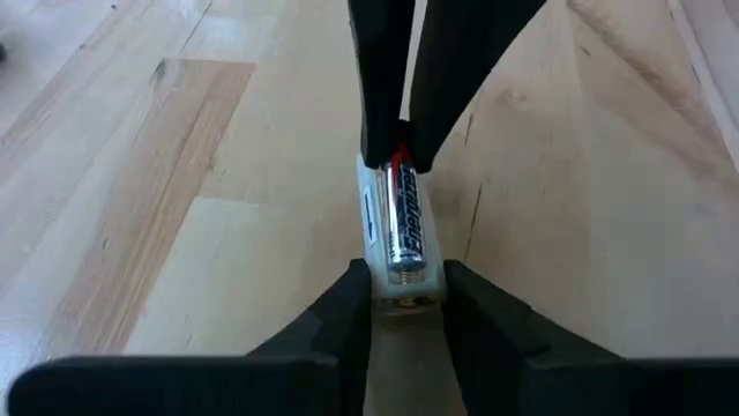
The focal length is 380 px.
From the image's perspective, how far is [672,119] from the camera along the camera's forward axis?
139 mm

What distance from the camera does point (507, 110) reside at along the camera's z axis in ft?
0.477

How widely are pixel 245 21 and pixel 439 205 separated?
13.8 centimetres

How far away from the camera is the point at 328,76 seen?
0.160 meters

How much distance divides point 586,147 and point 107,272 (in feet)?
0.553

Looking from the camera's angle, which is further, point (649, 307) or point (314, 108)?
point (314, 108)

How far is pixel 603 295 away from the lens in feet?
0.354

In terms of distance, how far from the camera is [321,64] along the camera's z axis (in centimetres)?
16.4

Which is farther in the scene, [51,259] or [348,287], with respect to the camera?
[51,259]

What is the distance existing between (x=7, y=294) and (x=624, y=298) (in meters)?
0.188

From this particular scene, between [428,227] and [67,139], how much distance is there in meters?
0.150

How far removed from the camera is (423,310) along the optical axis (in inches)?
4.06

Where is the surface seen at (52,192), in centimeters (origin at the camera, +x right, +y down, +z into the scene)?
(-11.8, -0.7, 13.6)

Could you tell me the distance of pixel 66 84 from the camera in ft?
0.545

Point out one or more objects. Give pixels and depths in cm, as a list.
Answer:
- narrow white holder (370,222): 10.5 cm
- silver battery (405,220): 9.6 cm

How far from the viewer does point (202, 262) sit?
0.390ft

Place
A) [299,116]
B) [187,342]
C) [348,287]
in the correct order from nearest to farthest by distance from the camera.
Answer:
[348,287] < [187,342] < [299,116]

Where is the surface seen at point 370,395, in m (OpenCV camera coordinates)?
(-0.001, 0.049, 0.098)
